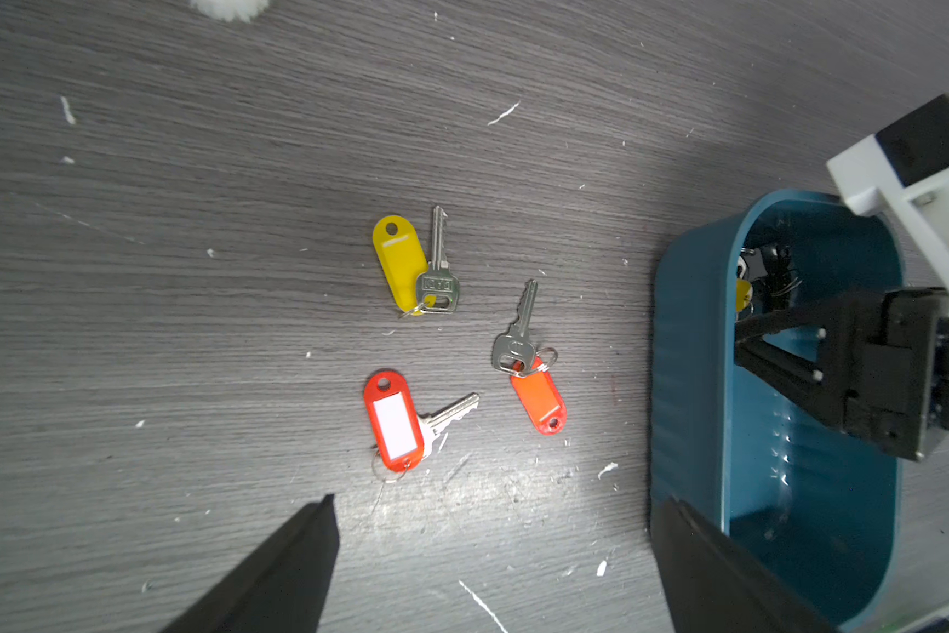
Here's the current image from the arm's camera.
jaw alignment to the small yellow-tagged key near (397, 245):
Left: 0.045m, up: 0.035m.
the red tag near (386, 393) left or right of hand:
Left.
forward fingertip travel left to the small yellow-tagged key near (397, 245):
0.119m.
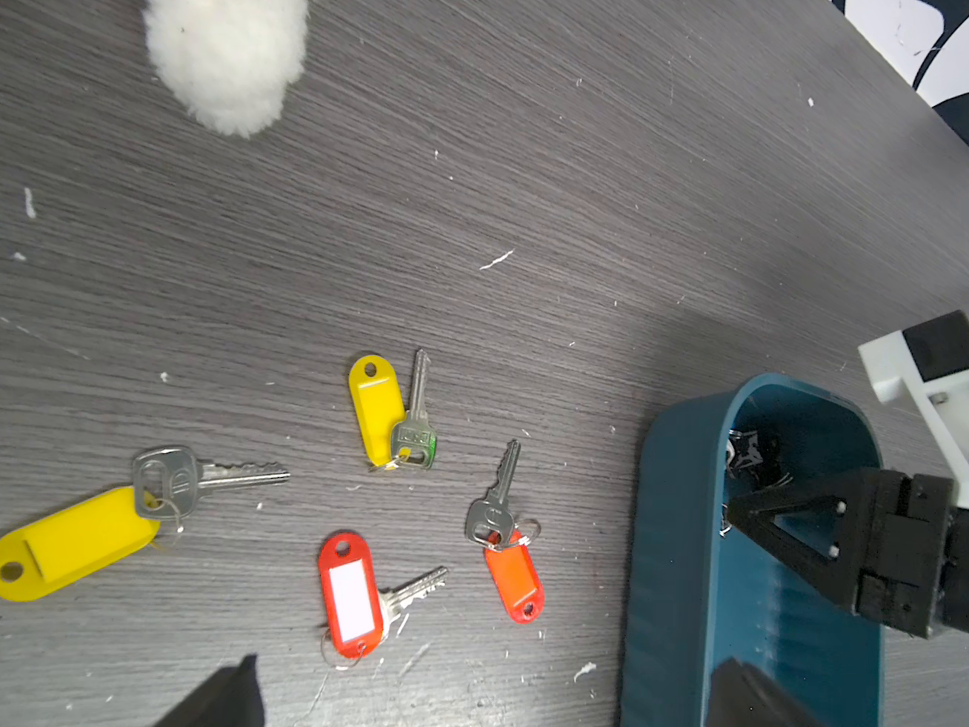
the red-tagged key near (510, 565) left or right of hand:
Right.
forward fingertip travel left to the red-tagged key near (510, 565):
0.131m.
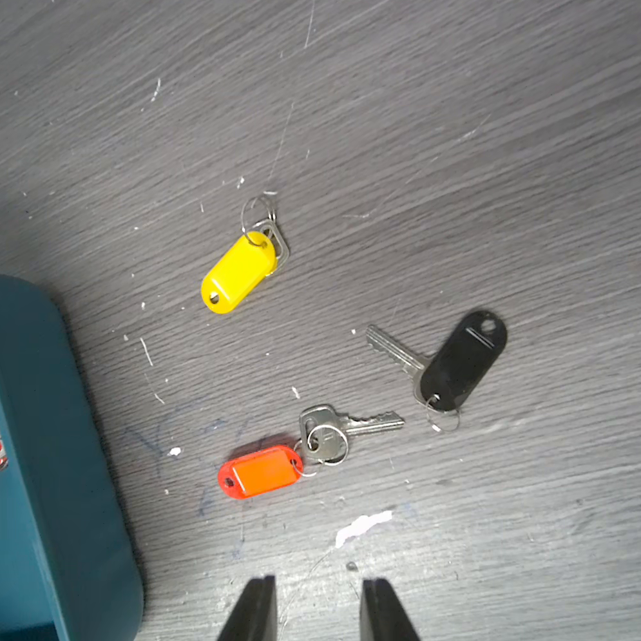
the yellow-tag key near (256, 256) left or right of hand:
Left.
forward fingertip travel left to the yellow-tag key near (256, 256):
0.157m.
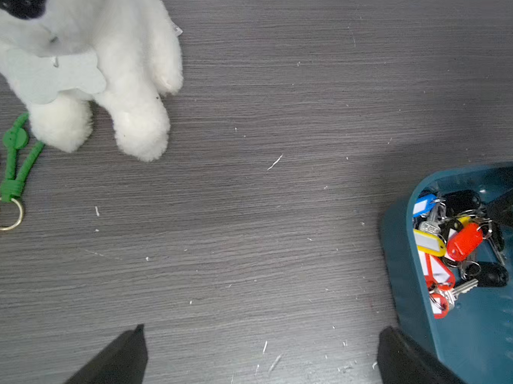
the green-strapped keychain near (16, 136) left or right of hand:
Left.
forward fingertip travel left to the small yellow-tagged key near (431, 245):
0.155m.
